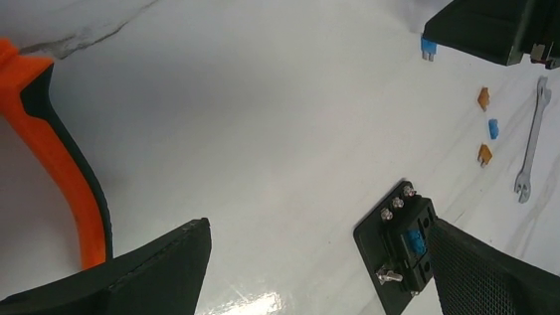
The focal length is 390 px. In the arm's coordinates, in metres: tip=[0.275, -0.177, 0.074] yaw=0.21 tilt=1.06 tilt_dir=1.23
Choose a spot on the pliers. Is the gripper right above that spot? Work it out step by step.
Pliers: pixel (27, 110)
Where the gripper would land: (217, 208)
Offset right in the picture ≈ -0.079 m
Offset up in the picture ≈ 0.040 m
Picture right, in the arm's axes = (cos(yaw), sin(yaw)) = (cos(0.21), sin(0.21)) = (0.978, 0.208)
Picture up, in the arm's axes = (-sin(yaw), cos(yaw)) = (-0.208, 0.978)
Move = offset right × picture right + offset up × picture up = -0.079 × (0.978, 0.208) + 0.040 × (-0.208, 0.978) = (-0.086, 0.023) m
Goal = tip + move = (0.275, -0.177) + (-0.086, 0.023) = (0.189, -0.154) m
Length of the move = √((-0.086)² + 0.023²) = 0.089 m
Lined up (within 0.02 m)? 0.089 ≥ 0.02, so no
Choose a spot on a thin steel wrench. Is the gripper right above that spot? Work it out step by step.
Thin steel wrench: pixel (522, 182)
Where the gripper would land: (217, 208)
Offset right in the picture ≈ 0.391 m
Offset up in the picture ≈ -0.001 m
Picture right, in the arm's axes = (cos(yaw), sin(yaw)) = (cos(0.21), sin(0.21)) = (0.978, 0.208)
Picture up, in the arm's axes = (-sin(yaw), cos(yaw)) = (-0.208, 0.978)
Move = offset right × picture right + offset up × picture up = 0.391 × (0.978, 0.208) + (-0.001) × (-0.208, 0.978) = (0.383, 0.080) m
Goal = tip + move = (0.275, -0.177) + (0.383, 0.080) = (0.658, -0.097) m
Length of the move = √(0.383² + 0.080²) = 0.391 m
Lined up (within 0.02 m)? 0.391 ≥ 0.02, so no
